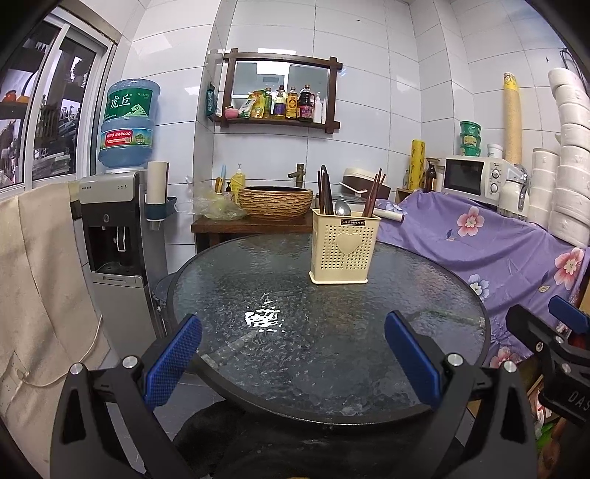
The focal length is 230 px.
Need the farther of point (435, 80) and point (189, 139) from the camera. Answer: Point (435, 80).
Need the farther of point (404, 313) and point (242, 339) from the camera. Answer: Point (404, 313).
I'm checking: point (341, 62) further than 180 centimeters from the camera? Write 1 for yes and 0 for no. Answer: 0
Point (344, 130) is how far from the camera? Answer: Approximately 134.9 centimeters.
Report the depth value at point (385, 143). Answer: Approximately 140.7 centimeters.
